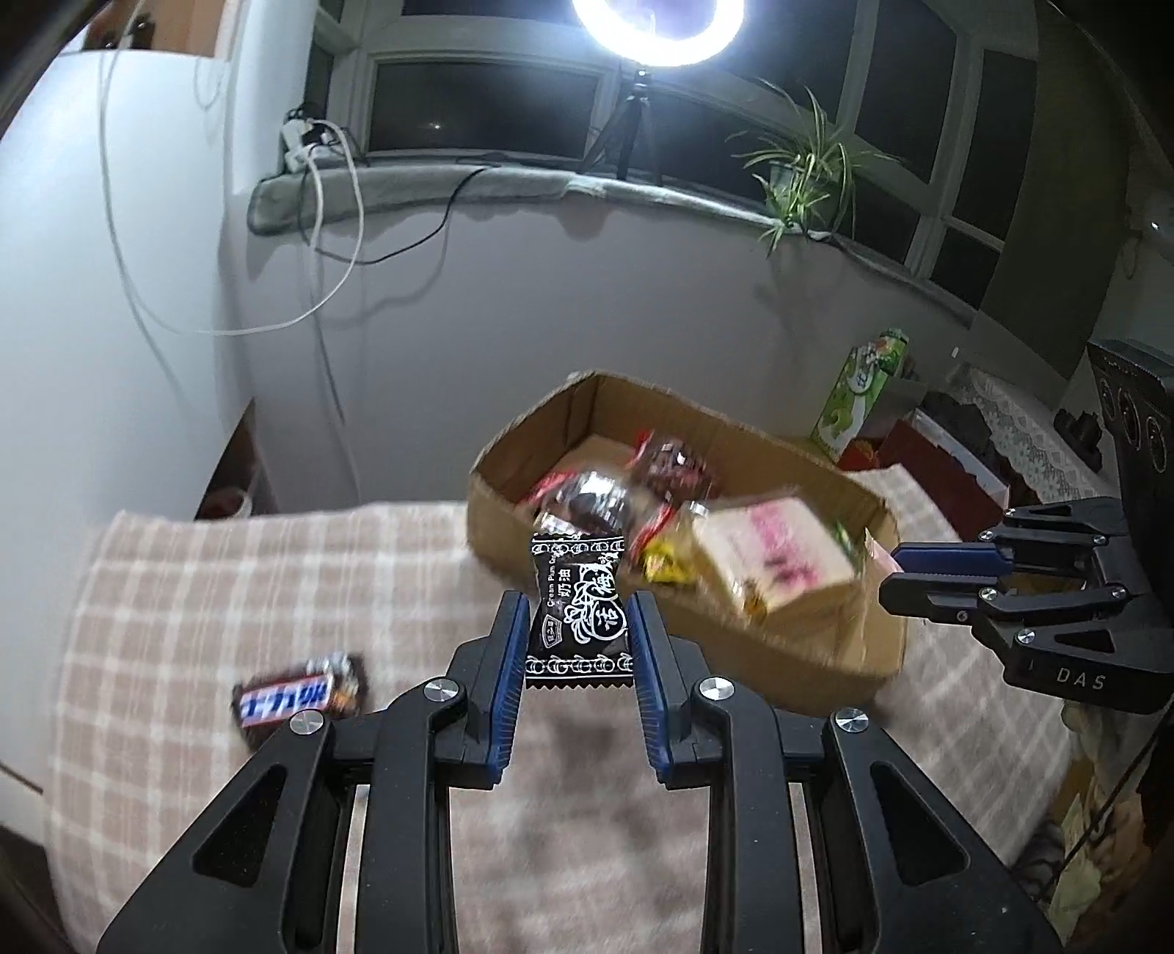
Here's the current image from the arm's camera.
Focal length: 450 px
Prompt: When you look at this picture and think about how far things are from the camera, which would you say is nearer, the cardboard box at (841, 667) or the black candy packet at (580, 624)?
1: the cardboard box
2: the black candy packet
Response: 2

